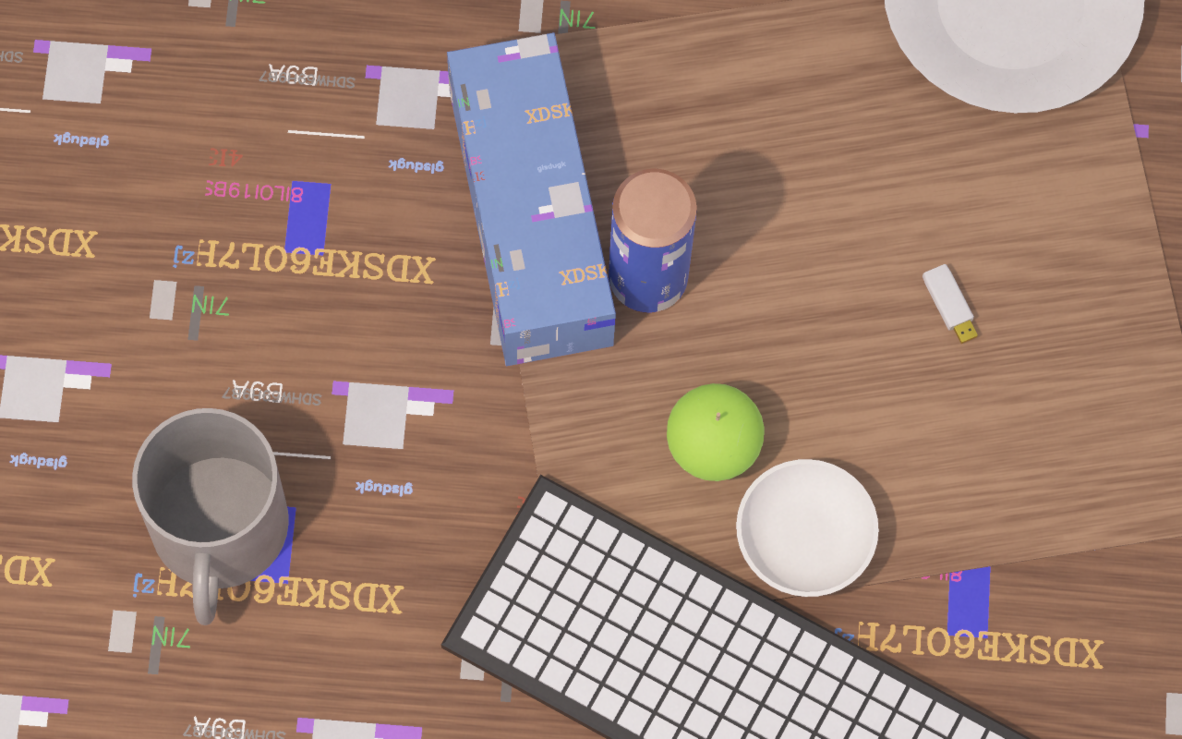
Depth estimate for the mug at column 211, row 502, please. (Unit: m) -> 2.20
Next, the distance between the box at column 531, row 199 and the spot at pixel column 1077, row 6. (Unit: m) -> 0.41
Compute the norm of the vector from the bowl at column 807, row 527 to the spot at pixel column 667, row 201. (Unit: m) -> 0.24
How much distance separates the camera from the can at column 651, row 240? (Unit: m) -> 2.12
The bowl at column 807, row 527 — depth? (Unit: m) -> 2.20
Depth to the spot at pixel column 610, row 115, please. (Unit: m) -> 2.29
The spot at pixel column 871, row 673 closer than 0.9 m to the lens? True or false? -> False.
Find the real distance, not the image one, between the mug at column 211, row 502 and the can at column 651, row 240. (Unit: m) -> 0.34
